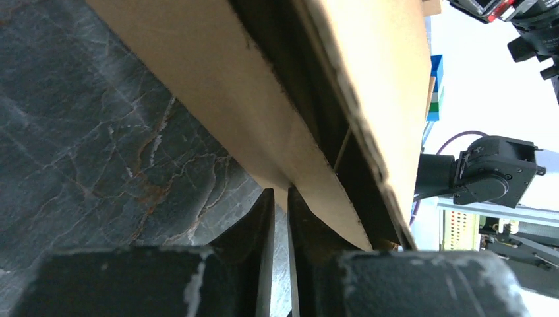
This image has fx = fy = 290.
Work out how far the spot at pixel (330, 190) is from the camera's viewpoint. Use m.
0.126m
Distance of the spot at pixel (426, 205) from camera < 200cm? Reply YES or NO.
YES
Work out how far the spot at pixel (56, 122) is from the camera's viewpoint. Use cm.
8.9cm
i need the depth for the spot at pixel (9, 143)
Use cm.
8.1cm
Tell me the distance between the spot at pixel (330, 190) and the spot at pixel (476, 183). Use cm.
30.9cm
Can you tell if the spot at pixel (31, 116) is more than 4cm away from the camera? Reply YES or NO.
YES
